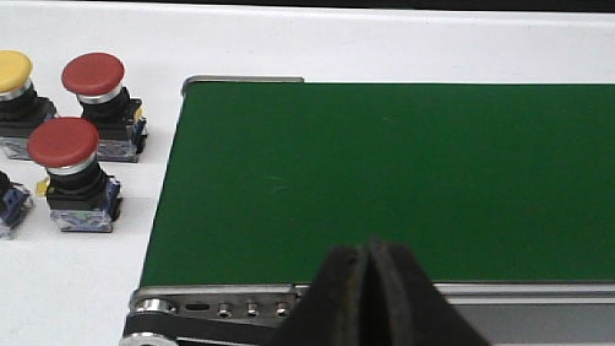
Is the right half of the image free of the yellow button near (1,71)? yes
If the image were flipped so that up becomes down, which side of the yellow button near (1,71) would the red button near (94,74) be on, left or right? right
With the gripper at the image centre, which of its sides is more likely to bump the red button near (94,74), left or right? left
